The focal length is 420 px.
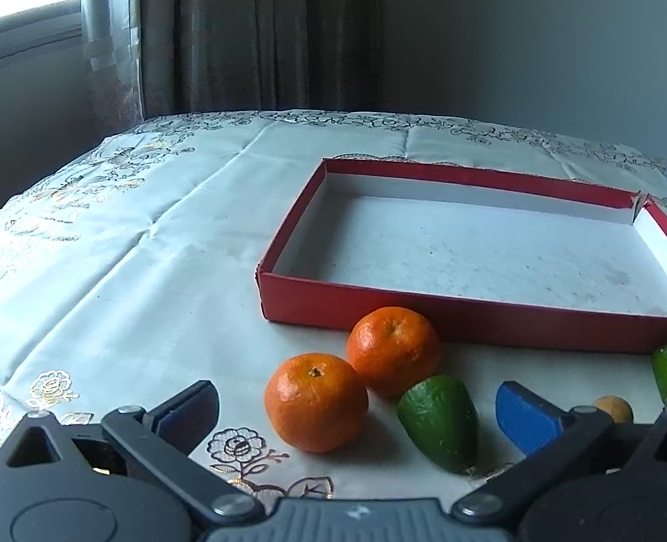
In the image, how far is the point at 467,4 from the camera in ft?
3.360

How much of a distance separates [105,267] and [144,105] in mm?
567

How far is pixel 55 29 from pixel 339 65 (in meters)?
0.832

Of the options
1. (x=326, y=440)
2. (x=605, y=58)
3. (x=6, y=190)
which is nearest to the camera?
(x=326, y=440)

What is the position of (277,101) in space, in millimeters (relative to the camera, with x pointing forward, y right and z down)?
(986, -143, -423)

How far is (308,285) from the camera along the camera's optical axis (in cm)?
21.7

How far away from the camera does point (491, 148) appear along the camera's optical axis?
52.1 cm

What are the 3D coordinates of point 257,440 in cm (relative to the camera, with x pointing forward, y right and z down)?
(17.4, -3.5, 7.5)

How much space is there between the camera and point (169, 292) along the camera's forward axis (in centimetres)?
26.5

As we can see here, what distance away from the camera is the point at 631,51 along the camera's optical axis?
0.819 metres

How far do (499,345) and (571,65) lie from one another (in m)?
1.123

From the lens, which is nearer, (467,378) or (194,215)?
(467,378)

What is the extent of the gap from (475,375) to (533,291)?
0.092 meters

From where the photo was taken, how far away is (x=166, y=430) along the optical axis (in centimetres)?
9.9

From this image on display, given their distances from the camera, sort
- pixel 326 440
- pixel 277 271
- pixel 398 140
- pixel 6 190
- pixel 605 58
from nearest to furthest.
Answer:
pixel 326 440, pixel 277 271, pixel 398 140, pixel 6 190, pixel 605 58

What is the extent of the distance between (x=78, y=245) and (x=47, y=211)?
0.398 feet

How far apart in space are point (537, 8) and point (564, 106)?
304 millimetres

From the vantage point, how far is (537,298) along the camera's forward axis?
25.4cm

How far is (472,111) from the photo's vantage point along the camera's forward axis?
46.89 inches

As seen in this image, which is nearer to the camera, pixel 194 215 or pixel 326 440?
pixel 326 440

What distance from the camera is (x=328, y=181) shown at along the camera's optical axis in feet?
1.229

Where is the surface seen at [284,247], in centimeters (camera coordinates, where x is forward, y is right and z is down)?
(27.0, -3.2, -1.5)

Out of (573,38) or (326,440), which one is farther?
(573,38)
